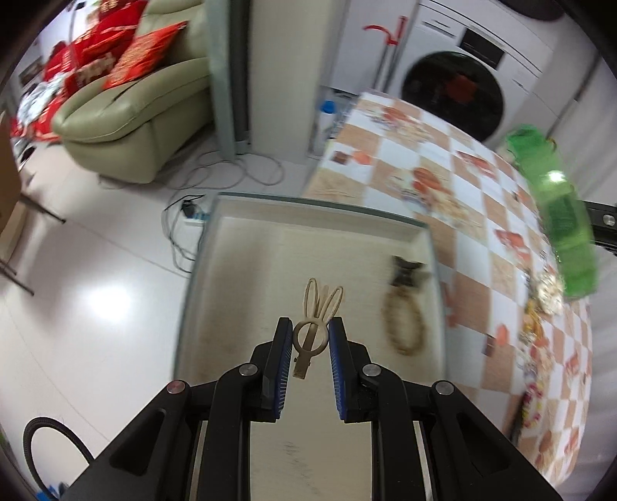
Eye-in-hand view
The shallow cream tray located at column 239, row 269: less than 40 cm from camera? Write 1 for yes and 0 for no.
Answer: 1
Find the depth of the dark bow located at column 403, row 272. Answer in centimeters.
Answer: 22.6 cm
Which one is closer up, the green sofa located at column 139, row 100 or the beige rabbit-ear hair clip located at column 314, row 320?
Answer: The beige rabbit-ear hair clip
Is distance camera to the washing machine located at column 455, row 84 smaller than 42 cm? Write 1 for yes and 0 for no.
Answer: 0
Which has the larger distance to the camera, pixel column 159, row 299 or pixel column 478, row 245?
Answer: Pixel column 159, row 299
